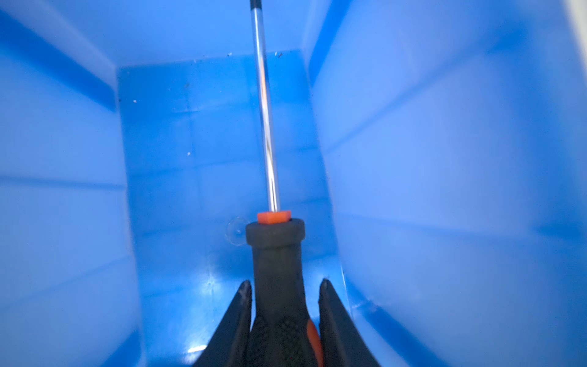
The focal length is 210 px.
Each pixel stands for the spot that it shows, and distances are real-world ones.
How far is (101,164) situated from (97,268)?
50mm

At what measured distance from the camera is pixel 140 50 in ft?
0.401

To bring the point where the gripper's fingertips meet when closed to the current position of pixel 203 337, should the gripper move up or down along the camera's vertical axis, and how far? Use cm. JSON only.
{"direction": "down", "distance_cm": 4.0}

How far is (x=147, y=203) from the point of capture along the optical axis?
0.421 feet

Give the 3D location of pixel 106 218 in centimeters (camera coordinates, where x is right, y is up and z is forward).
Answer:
(-9.6, -2.1, 11.0)

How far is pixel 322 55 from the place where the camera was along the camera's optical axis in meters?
0.116

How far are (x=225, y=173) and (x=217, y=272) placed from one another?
0.059 m

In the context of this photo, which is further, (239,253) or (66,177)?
(239,253)

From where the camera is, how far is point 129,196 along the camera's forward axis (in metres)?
0.127

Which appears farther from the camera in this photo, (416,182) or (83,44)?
(83,44)

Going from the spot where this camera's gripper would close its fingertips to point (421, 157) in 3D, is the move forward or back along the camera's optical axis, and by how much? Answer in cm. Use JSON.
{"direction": "back", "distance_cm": 3.3}

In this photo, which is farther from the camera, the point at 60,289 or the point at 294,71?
the point at 294,71

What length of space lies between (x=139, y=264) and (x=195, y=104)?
0.326 ft

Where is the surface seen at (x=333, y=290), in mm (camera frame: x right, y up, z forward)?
(17, -39, 75)

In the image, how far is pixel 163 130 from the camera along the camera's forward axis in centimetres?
13.3

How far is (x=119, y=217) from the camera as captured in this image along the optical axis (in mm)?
119

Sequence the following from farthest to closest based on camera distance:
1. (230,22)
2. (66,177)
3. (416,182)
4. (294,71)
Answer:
(294,71), (230,22), (66,177), (416,182)

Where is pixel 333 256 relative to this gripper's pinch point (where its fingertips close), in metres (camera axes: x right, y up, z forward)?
(0.032, 0.002, 0.044)

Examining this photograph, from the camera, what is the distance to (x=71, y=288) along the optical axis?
0.282ft

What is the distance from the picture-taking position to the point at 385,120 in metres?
0.074

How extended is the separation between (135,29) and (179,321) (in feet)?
0.513

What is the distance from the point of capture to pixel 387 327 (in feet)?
0.307

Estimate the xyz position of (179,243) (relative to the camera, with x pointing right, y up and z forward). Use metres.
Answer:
(-0.067, -0.039, 0.128)

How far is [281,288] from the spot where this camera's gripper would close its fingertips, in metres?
0.026

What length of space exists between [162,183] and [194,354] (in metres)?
0.099

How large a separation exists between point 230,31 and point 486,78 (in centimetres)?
12.5

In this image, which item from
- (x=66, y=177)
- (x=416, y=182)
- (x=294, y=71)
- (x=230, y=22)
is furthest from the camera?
(x=294, y=71)
